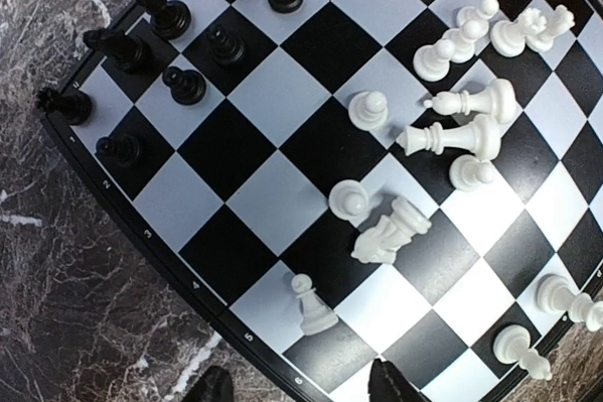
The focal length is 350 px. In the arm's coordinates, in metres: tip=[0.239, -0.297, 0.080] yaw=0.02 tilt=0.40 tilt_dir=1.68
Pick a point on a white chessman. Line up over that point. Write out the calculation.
White chessman: at (379, 245)
Where the gripper would land: (305, 320)
Error right in the image ≈ 0.030 m
Error up in the image ≈ 0.033 m
Image right, in the arm's axes = (cos(yaw), sin(yaw)) = (cos(0.02), sin(0.02)) = (1.000, 0.020)
Image up, in the arm's axes = (-sin(yaw), cos(yaw)) = (-0.020, 1.000)
Move = error right * image right + error up * image up = 0.030 * (1.000, 0.020) + 0.033 * (-0.020, 1.000) = (0.029, 0.034) m
New position = tip + move = (0.239, -0.297) + (0.029, 0.034) = (0.268, -0.263) m
Distance to move = sqrt(0.029^2 + 0.034^2) = 0.045 m
Lined up already (within 0.02 m)? 0.045 >= 0.02, so no
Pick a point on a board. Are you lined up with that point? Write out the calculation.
Board: at (222, 206)
Where the gripper would land: (305, 320)
Error right in the image ≈ -0.033 m
Error up in the image ≈ 0.050 m
Image right, in the arm's axes = (cos(yaw), sin(yaw)) = (cos(0.02), sin(0.02)) = (1.000, 0.020)
Image up, in the arm's axes = (-sin(yaw), cos(yaw)) = (-0.020, 1.000)
Move = error right * image right + error up * image up = -0.033 * (1.000, 0.020) + 0.050 * (-0.020, 1.000) = (-0.034, 0.049) m
New position = tip + move = (0.239, -0.297) + (-0.034, 0.049) = (0.205, -0.248) m
Distance to move = sqrt((-0.034)^2 + 0.049^2) = 0.060 m
Lined up (within 0.02 m)? 0.060 >= 0.02, so no
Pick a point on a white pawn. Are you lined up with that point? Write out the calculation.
White pawn: at (510, 349)
Where the gripper would land: (305, 320)
Error right in the image ≈ 0.096 m
Error up in the image ≈ -0.019 m
Image right, in the arm's axes = (cos(yaw), sin(yaw)) = (cos(0.02), sin(0.02)) = (1.000, 0.020)
Image up, in the arm's axes = (-sin(yaw), cos(yaw)) = (-0.020, 1.000)
Move = error right * image right + error up * image up = 0.096 * (1.000, 0.020) + (-0.019) * (-0.020, 1.000) = (0.096, -0.017) m
New position = tip + move = (0.239, -0.297) + (0.096, -0.017) = (0.335, -0.314) m
Distance to move = sqrt(0.096^2 + (-0.017)^2) = 0.097 m
Lined up (within 0.02 m)? 0.097 >= 0.02, so no
